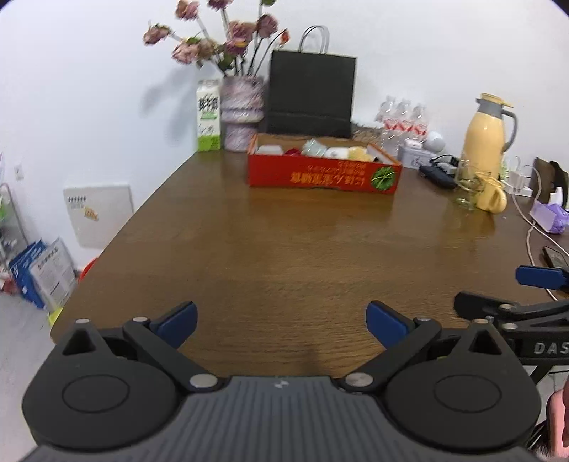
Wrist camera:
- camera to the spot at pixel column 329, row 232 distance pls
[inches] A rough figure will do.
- 16 in.
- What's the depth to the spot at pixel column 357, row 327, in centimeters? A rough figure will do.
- 25 cm.
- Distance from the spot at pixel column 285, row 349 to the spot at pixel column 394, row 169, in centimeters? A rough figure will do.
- 45 cm.
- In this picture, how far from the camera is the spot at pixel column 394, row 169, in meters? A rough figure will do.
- 0.52 m.
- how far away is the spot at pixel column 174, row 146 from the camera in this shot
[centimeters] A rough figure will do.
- 88 cm.
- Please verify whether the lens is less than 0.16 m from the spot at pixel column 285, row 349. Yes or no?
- No.
